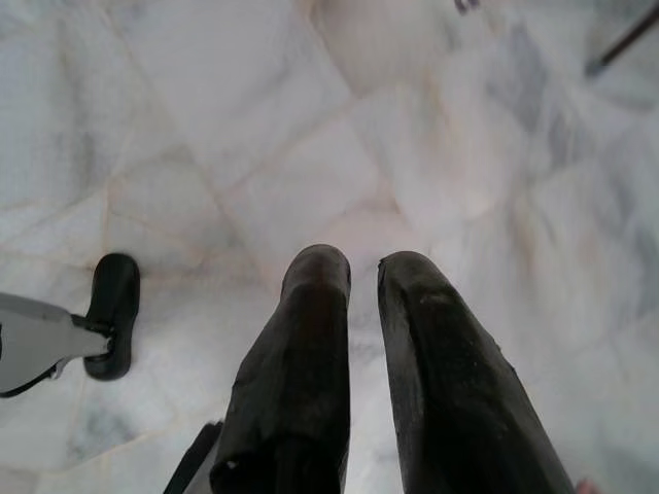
Q: If you measured straight from the spot at pixel (259, 61) to the marble floor at (258, 155) with a ruler, what would you get?
A: 0.163 m
Q: What is the depth value of the spot at pixel (99, 28)?
A: 0.681 m
Q: the depth at the marble floor at (258, 155)?
A: 0.676 m
Q: Is the gap between the camera and the spot at pixel (259, 61) smaller than 1 m? (Y/N)
A: Y
Q: The spot at pixel (132, 450) is how far from the camera?
A: 0.637 m
Q: I want to know how far the spot at pixel (564, 83) is from the spot at pixel (238, 172).
A: 0.590 m
